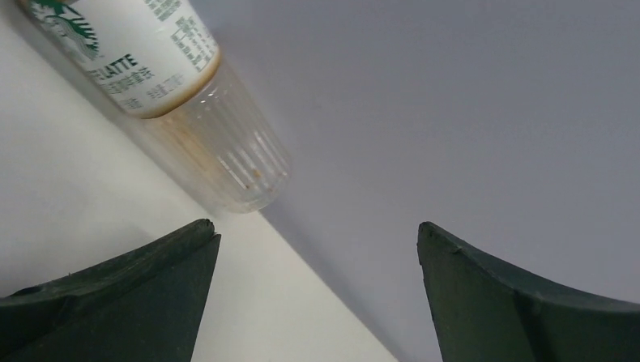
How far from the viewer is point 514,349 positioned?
0.069 meters

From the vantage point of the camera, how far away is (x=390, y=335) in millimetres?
483

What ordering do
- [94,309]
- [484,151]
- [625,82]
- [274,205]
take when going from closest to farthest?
1. [94,309]
2. [625,82]
3. [484,151]
4. [274,205]

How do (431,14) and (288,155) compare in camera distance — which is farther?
(288,155)

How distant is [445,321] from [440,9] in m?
0.124

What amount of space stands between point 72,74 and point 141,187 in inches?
2.25

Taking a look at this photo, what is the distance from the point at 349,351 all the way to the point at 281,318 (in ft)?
0.503

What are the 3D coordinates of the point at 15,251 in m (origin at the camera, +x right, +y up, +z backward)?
(-0.109, -0.025, -0.125)

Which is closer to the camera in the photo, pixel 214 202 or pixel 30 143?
pixel 30 143

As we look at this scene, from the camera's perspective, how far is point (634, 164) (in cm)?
19.1

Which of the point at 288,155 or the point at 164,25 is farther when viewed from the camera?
the point at 288,155

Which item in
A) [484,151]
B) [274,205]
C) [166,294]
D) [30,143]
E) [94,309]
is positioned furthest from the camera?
[274,205]

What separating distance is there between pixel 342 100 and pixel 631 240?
23.2cm

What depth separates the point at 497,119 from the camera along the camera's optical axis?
18.5 cm

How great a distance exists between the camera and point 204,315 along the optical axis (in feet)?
0.661

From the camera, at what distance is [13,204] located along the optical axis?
0.416 feet

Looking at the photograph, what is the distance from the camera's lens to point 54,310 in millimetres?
62

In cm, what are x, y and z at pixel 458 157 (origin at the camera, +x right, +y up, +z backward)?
(8.4, 1.4, -21.0)

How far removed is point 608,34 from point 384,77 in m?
0.094

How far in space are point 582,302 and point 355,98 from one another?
147mm

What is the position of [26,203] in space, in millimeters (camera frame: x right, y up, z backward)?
(-109, -8, -130)

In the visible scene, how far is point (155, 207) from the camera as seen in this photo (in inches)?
7.17

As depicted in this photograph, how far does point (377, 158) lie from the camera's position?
22.3 cm
